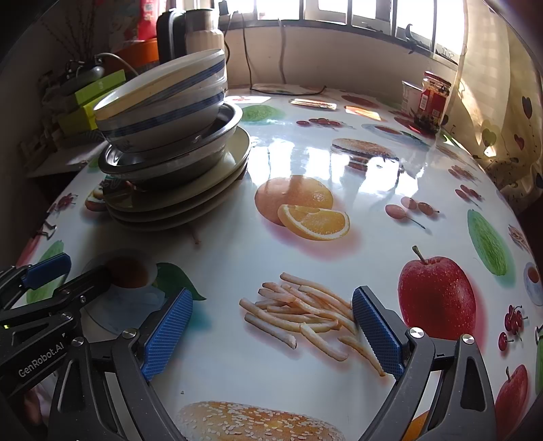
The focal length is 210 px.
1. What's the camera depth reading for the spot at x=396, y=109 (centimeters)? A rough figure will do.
41 cm
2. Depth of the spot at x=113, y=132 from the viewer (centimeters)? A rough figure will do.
9 cm
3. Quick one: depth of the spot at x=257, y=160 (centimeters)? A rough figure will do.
21 cm
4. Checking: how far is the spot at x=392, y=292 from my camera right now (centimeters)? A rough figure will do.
12 cm
